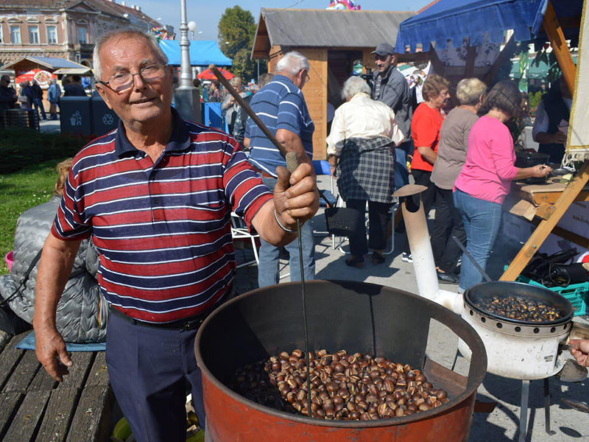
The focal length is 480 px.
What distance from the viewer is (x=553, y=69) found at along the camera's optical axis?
569 centimetres

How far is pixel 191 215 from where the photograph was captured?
1.88 metres

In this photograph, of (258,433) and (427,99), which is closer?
(258,433)

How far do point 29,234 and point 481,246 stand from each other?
3.56m

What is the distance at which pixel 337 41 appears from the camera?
11.8m

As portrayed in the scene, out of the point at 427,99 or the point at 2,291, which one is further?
the point at 427,99

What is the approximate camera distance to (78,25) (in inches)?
2664

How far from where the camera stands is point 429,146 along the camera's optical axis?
5.57m

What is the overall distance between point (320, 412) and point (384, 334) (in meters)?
0.56

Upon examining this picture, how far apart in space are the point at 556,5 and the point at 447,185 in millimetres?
1965

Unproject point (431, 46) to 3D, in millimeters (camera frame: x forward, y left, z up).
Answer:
(7536, -2138, 2717)

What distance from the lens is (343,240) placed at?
6681 millimetres

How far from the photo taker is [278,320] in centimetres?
225

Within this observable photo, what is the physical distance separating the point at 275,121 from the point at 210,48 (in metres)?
14.2

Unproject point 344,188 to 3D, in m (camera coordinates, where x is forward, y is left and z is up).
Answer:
(5.44, -0.56, 0.36)

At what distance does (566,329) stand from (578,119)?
184cm

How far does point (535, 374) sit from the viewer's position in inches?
102

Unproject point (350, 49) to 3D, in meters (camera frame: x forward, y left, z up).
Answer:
(11.86, -1.38, 4.21)

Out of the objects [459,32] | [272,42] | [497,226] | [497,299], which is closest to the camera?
[497,299]

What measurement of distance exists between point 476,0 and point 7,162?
11.0 meters

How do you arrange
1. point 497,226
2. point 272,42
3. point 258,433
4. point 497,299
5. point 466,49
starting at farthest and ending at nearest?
point 272,42
point 466,49
point 497,226
point 497,299
point 258,433

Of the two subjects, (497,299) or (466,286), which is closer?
(497,299)

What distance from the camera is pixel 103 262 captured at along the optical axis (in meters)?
2.06
